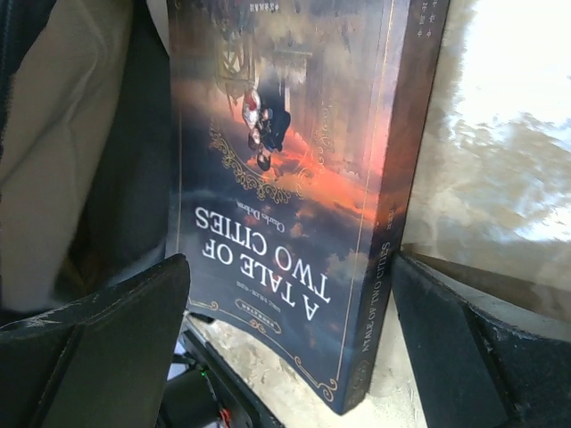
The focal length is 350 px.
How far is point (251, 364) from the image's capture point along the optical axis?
327 mm

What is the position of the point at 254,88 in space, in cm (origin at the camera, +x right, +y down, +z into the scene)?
(-1.7, -5.9, 15.7)

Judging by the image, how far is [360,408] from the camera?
0.199 m

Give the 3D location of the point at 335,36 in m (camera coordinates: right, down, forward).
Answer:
(0.015, -0.064, 0.121)

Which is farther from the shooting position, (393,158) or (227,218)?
(227,218)

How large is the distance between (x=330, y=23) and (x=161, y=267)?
4.09 inches

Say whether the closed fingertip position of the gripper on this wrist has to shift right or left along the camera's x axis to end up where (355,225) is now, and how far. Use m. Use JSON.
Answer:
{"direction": "right", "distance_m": 0.026}

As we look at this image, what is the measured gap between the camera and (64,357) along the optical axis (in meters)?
0.068

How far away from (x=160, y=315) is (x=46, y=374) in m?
0.053

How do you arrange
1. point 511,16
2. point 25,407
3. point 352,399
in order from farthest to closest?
point 352,399 > point 511,16 > point 25,407

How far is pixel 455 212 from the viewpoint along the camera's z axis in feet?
0.404

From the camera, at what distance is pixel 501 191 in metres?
0.108

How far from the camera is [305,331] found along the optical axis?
17.8cm

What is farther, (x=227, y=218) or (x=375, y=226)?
(x=227, y=218)

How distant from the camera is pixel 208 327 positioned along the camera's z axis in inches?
16.07

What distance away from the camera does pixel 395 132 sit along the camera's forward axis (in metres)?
0.118

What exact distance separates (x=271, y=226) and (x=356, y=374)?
82mm

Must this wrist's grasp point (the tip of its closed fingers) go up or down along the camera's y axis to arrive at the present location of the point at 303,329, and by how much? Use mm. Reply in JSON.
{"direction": "down", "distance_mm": 38}

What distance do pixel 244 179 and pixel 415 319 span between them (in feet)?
0.342

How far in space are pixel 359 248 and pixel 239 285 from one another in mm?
97

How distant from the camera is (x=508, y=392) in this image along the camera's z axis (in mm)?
69

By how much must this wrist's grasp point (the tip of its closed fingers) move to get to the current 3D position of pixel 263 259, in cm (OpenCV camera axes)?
(-1.4, 0.3, 3.7)

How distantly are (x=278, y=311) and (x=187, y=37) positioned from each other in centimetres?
15.2

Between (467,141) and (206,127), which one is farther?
(206,127)

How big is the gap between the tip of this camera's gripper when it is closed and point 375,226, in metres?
0.040

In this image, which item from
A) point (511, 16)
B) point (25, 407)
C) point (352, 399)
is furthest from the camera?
point (352, 399)

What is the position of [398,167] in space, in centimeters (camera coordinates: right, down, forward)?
(3.8, -1.9, 12.5)
